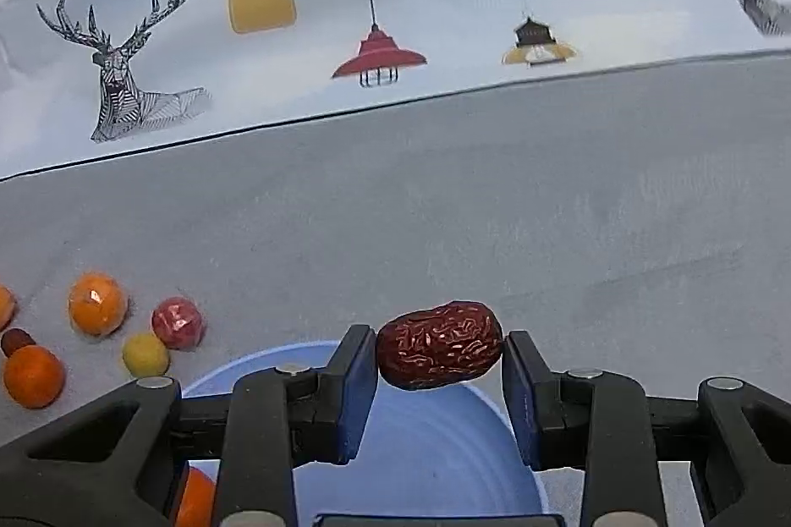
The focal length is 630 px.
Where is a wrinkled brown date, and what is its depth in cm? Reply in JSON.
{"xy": [447, 344], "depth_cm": 13.8}
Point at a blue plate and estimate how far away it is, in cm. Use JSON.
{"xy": [438, 451], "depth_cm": 26.4}
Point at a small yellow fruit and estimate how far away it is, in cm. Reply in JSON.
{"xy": [142, 352], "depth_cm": 31.4}
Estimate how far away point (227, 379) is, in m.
0.285
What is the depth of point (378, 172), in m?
0.429
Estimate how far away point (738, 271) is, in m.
0.321
